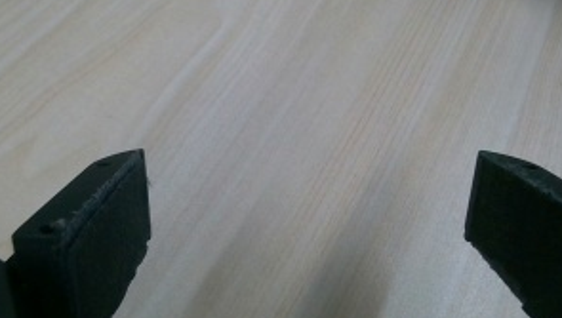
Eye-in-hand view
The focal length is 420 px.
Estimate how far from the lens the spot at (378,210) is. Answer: I'd estimate 14.4cm.
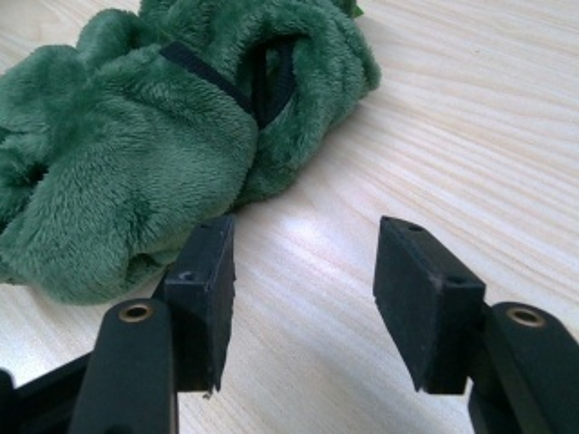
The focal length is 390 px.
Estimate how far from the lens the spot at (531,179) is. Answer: I'd estimate 18.6cm.
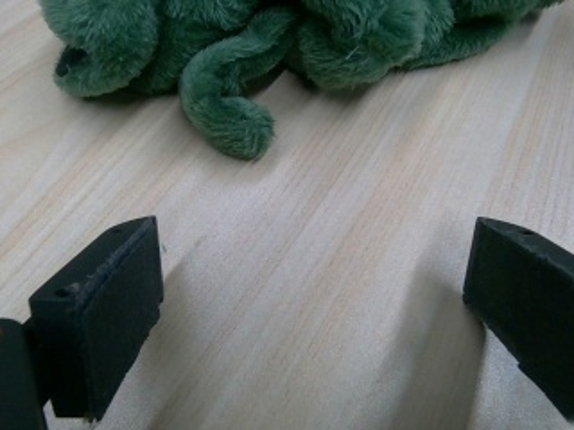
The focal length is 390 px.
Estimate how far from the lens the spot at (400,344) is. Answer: I'd estimate 9.9cm.
